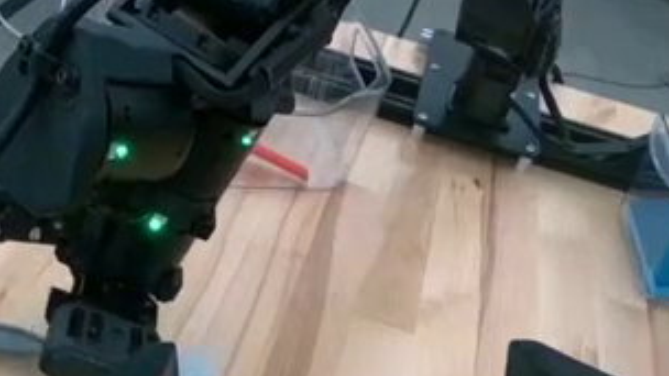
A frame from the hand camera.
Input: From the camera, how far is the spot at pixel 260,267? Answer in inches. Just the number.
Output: 21.0
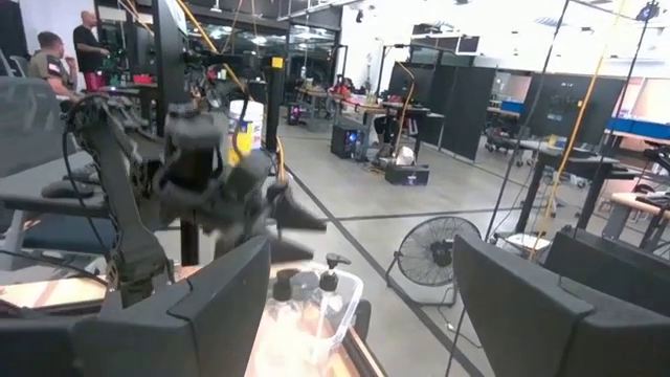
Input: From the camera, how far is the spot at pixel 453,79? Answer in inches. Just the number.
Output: 216.6
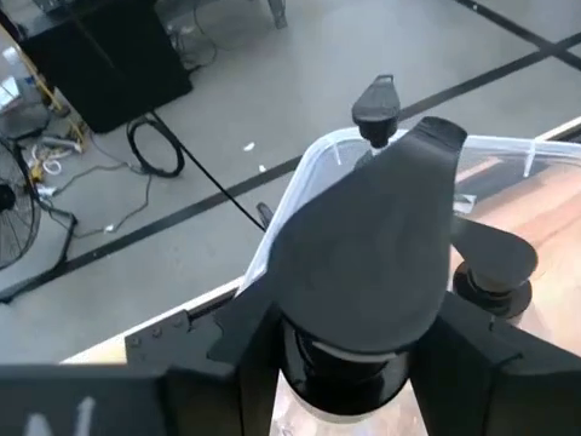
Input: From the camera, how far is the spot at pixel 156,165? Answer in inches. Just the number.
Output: 73.9
